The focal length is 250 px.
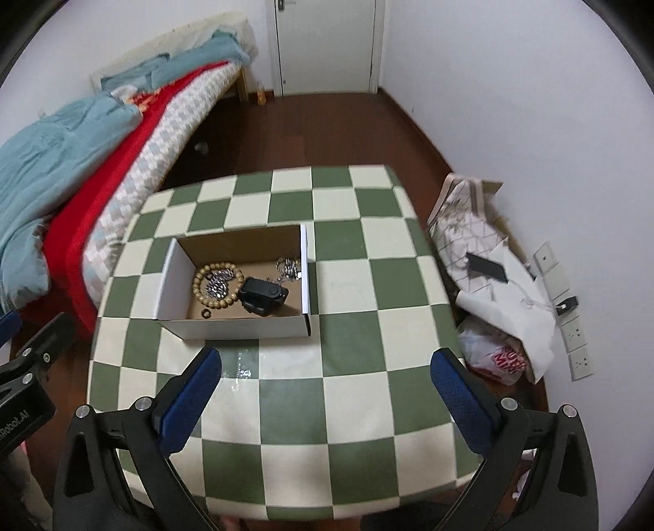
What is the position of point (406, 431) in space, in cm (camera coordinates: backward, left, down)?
(-24.2, -9.4, 17.8)

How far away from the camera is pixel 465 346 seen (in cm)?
66.8

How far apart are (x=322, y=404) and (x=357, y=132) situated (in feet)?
5.22

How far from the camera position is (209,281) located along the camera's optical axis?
340 millimetres

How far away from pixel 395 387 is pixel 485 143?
103.4 centimetres

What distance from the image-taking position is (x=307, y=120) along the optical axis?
1.50 metres

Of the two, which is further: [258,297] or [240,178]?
[240,178]

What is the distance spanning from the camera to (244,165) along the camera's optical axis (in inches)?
47.99

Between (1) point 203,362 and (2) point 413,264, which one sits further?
(2) point 413,264

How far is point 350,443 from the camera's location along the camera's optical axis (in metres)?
0.24

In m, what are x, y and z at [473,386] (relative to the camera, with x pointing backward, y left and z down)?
(-0.076, -0.055, 0.041)

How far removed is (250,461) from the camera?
223 mm

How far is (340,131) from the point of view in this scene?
4.615 ft

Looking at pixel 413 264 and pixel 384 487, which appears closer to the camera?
pixel 384 487

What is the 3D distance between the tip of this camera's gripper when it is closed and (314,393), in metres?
0.17

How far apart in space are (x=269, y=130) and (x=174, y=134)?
36.88 inches

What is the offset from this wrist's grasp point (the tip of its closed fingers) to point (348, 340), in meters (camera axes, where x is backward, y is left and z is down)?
(-0.172, -0.027, 0.039)

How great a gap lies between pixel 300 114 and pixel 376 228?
1.65m

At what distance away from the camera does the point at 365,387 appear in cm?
27.2

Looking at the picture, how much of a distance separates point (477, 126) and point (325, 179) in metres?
0.87

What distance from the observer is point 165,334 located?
0.30 meters

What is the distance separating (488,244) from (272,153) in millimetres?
1167

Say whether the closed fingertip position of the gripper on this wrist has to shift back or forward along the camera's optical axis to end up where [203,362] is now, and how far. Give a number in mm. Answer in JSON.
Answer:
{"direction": "back", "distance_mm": 35}

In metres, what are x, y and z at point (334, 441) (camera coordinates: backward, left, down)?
(-0.239, -0.010, 0.183)

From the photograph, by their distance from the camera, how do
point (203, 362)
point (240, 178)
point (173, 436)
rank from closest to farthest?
point (173, 436) < point (203, 362) < point (240, 178)

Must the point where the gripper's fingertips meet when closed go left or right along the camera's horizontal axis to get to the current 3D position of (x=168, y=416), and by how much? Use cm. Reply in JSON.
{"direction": "left", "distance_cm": 5.2}

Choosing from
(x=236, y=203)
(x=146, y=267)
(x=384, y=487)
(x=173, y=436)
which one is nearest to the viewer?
(x=173, y=436)
